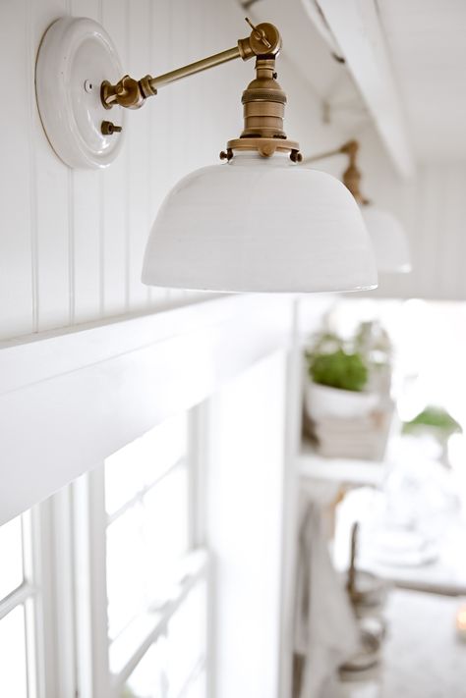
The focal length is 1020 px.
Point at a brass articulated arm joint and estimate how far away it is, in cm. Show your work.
Location: (149, 84)
Edge pixels: (102, 102), (279, 35)
Size in pixels = √((279 - 102)² + (102 - 35)²) = 189 px
Physical size ≈ 16.4 cm
Distance from the camera = focal length × physical size / size in pixels = 1020 × 16.4 / 189 = 88.5 cm
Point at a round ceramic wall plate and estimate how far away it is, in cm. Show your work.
Location: (79, 91)
Edge pixels: (71, 17), (87, 166)
Size in pixels = √((87 - 71)² + (166 - 17)²) = 150 px
Physical size ≈ 13.7 cm
Distance from the camera = focal length × physical size / size in pixels = 1020 × 13.7 / 150 = 93.2 cm
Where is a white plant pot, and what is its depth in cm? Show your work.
Location: (337, 402)
Edge pixels: (305, 400), (376, 404)
Size in pixels = √((376 - 305)² + (404 - 400)²) = 71 px
Physical size ≈ 15.3 cm
Distance from the camera = focal length × physical size / size in pixels = 1020 × 15.3 / 71 = 219.8 cm
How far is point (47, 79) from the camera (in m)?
0.902
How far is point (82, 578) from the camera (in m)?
1.198
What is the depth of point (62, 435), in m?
0.983
